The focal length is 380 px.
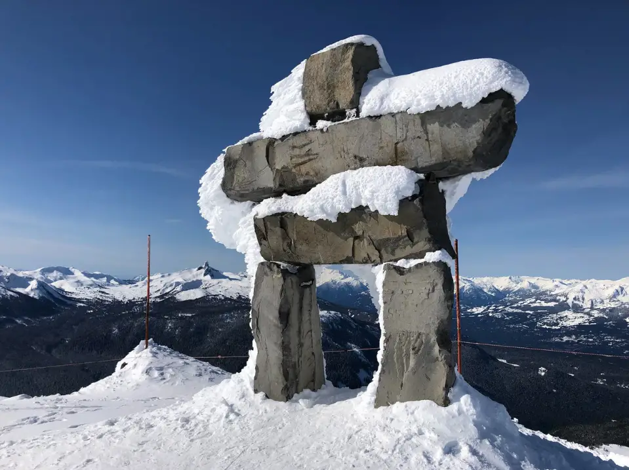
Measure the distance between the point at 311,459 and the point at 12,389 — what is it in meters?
61.9

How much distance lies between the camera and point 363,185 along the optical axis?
540 centimetres

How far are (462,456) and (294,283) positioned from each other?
354 centimetres

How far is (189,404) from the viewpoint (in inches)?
247

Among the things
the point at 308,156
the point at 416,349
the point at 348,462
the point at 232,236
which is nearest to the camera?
the point at 348,462

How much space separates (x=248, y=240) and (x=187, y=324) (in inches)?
3111

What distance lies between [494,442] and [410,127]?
13.1 feet

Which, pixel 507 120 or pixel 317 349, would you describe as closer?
pixel 507 120

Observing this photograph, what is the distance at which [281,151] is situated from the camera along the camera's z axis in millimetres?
6336

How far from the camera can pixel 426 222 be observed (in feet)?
16.8

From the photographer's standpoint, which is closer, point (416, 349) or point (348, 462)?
point (348, 462)

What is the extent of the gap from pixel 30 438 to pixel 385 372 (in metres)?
5.38

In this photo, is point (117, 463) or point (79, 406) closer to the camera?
point (117, 463)

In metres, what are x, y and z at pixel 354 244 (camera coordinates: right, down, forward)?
(0.61, 0.15, 5.77)

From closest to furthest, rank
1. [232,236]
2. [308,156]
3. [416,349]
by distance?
1. [416,349]
2. [308,156]
3. [232,236]

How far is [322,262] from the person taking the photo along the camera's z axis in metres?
6.20

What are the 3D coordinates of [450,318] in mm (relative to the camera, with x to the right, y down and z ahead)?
(1802, 1114, 5059)

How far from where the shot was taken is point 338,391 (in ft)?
22.0

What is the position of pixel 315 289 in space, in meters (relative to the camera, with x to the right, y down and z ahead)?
(0.02, 0.98, 6.84)

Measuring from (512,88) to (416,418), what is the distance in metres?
4.26

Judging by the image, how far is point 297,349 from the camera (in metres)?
6.56

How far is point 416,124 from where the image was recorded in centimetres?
514

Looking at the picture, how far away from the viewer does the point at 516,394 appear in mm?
53969
